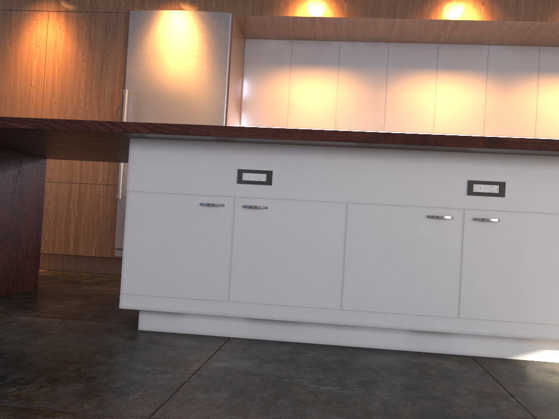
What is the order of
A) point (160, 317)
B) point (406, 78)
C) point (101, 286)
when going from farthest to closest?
point (406, 78)
point (101, 286)
point (160, 317)

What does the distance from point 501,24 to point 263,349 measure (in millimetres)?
3729

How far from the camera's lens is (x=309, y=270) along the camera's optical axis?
7.19ft

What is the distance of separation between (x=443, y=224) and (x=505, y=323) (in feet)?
1.67

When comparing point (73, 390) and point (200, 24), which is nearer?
point (73, 390)

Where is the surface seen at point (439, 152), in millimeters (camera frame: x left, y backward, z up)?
(-622, -2156, 302)

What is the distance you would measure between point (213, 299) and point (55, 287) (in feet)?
6.17

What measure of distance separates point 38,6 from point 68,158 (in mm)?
2250

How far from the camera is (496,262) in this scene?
6.98ft

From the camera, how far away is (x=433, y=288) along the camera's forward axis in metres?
2.15

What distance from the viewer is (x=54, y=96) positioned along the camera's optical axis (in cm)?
453

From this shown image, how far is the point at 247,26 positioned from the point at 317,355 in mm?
3621

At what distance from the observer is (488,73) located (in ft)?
15.6

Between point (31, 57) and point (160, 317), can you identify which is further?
point (31, 57)

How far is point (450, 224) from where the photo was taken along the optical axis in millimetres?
2147

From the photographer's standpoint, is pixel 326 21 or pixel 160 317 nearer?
pixel 160 317

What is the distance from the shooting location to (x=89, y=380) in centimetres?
156

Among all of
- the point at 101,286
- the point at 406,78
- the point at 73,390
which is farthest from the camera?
the point at 406,78

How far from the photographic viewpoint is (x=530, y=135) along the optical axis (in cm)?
470

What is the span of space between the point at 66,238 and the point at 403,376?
3730mm

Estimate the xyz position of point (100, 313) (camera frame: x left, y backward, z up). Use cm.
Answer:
(109, -264, -51)

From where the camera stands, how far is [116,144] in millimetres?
2507

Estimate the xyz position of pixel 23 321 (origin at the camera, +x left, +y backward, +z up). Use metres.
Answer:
(1.35, -2.35, -0.49)
